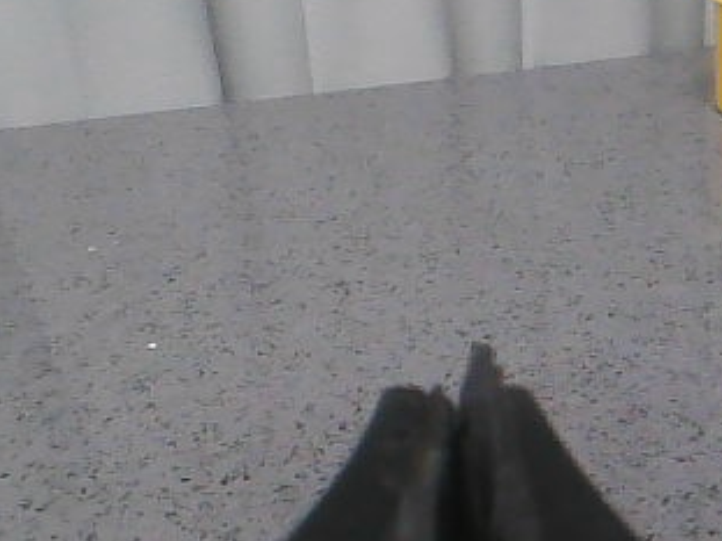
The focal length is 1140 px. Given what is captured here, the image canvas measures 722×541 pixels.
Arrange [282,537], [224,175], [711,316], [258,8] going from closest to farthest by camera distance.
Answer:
[282,537]
[711,316]
[224,175]
[258,8]

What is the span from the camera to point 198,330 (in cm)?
48.4

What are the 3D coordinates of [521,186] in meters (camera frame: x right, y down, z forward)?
(0.081, -0.042, 0.573)

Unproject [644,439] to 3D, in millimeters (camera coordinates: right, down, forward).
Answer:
(96, 57, 382)

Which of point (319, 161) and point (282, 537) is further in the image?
point (319, 161)

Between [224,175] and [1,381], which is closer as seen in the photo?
[1,381]

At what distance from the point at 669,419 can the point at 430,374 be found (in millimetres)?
92

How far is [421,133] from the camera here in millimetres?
652

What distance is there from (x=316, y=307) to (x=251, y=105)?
0.27 meters

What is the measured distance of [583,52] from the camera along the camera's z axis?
2.379ft

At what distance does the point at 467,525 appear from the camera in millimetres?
105

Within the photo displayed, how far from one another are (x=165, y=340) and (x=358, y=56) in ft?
0.97

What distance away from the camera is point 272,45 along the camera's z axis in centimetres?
72.1

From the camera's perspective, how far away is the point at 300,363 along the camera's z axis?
45.3 cm

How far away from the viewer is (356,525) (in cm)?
9.1

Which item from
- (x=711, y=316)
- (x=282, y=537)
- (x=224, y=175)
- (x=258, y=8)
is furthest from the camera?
(x=258, y=8)

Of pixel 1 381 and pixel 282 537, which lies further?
pixel 1 381

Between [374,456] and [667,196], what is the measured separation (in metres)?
0.47

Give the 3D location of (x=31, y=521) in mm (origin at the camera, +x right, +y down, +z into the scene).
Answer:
(-107, 81, 389)

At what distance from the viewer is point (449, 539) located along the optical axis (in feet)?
0.33

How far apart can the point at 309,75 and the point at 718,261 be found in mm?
332

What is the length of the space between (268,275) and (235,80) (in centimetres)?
24.9

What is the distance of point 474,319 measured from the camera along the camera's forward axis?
0.46 meters
